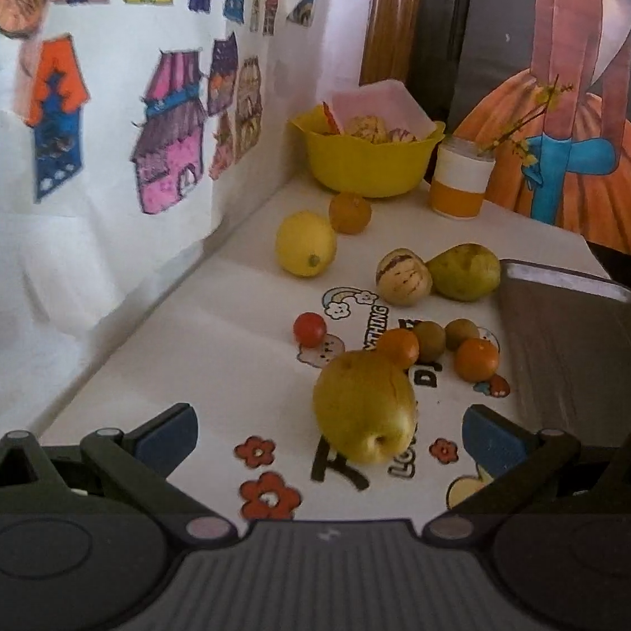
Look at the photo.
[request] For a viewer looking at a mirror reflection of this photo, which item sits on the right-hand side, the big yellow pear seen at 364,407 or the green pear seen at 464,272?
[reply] The big yellow pear.
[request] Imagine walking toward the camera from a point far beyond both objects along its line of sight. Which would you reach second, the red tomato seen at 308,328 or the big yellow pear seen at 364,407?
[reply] The big yellow pear.
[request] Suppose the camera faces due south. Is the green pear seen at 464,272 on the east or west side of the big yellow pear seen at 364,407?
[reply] West.
